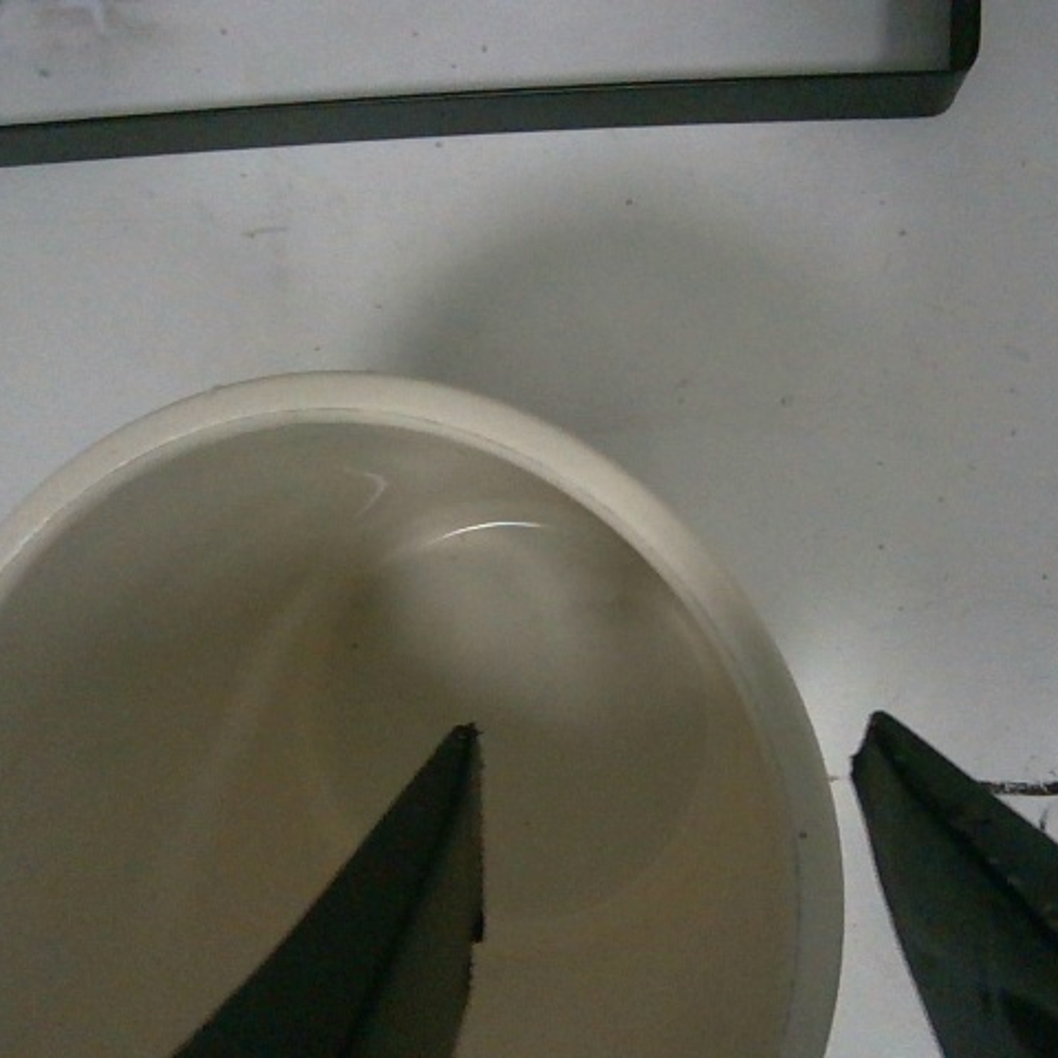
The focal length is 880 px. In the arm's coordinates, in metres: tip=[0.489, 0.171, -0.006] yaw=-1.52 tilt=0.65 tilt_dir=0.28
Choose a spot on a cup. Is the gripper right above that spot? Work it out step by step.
Cup: pixel (292, 726)
Spot straight below the gripper: (655, 701)
Offset right in the picture ≈ -0.063 m
Offset up in the picture ≈ -0.006 m
Picture right, in the arm's axes = (cos(yaw), sin(yaw)) = (cos(-1.52), sin(-1.52)) = (0.051, -0.999)
Picture up, in the arm's axes = (-sin(yaw), cos(yaw)) = (0.999, 0.051)
Move = offset right · picture right + offset up · picture up = -0.063 · (0.051, -0.999) + (-0.006) · (0.999, 0.051) = (-0.009, 0.063) m
Target = tip + move = (0.489, 0.171) + (-0.009, 0.063) = (0.480, 0.234) m
Distance to move = √((-0.009)² + 0.063²) = 0.064 m
Lined up (within 0.02 m)? 0.064 ≥ 0.02, so no
